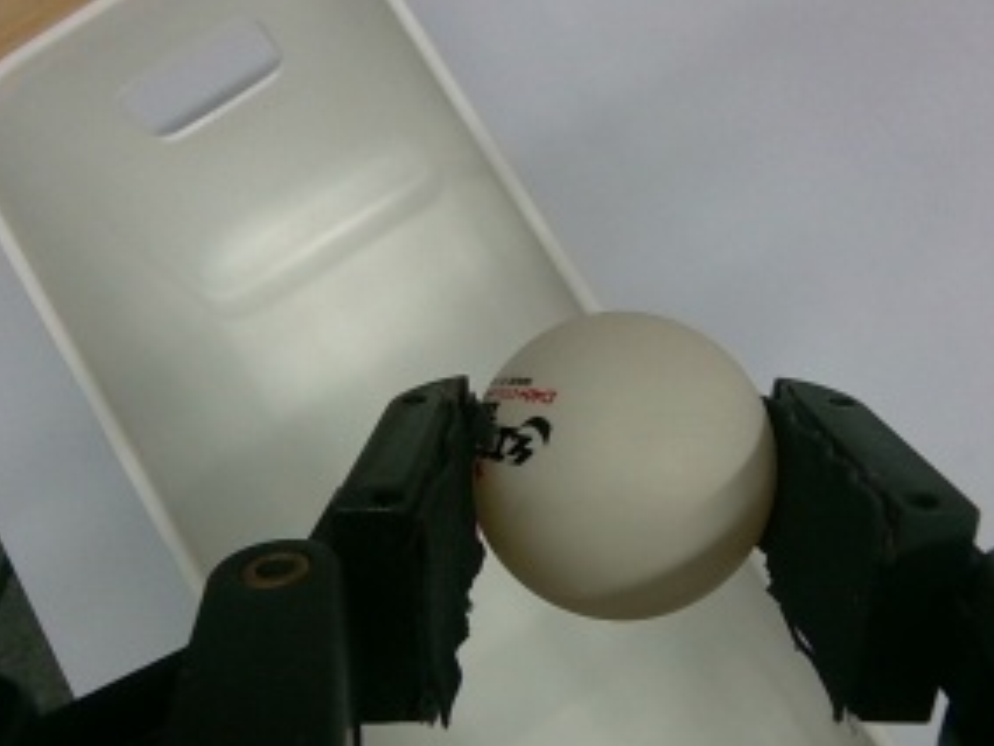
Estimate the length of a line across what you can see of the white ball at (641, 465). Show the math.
True span ~ 3.7 cm
Opposite edges: (477, 465), (775, 465)
Apparent span = 775 - 477 = 298 px
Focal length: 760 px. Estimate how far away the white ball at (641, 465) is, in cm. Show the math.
Depth = focal length * true span / apparent span = 760 * 3.7 / 298 = 9.4 cm
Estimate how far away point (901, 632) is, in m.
0.073
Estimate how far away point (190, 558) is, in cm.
14.7
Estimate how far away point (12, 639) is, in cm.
89.7
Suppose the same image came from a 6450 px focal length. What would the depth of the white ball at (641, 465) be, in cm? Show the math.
Depth = focal length * true span / apparent span = 6450 * 3.7 / 298 = 80.1 cm
